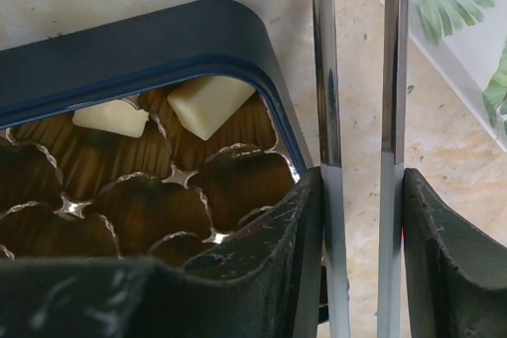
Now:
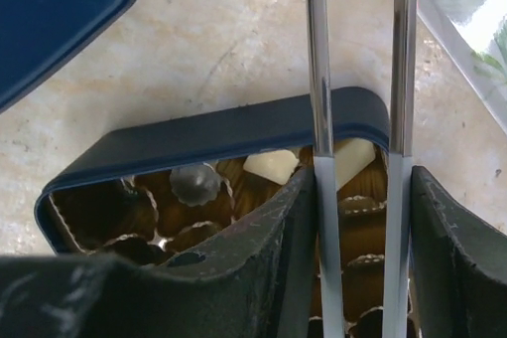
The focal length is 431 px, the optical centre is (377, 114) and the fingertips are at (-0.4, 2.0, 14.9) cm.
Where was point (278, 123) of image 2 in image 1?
[116, 59]
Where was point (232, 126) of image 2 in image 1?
[46, 68]
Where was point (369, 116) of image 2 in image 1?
[239, 45]
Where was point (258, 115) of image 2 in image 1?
[82, 50]
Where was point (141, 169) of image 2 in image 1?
out of view
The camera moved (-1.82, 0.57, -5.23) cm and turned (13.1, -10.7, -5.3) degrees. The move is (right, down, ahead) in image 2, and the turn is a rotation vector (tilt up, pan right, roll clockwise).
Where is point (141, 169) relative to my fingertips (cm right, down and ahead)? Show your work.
Match in image 1: out of view, so can't triangulate
Depth ≈ 20.7 cm
Right of the camera ≈ -11.5 cm
Down from the camera ≈ 2.7 cm
From the fingertips = (right, down, depth) - fingertips = (-11.5, 2.7, 20.7) - (-0.4, 2.0, 14.9) = (-11.1, 0.7, 5.8) cm
Between the fingers? no
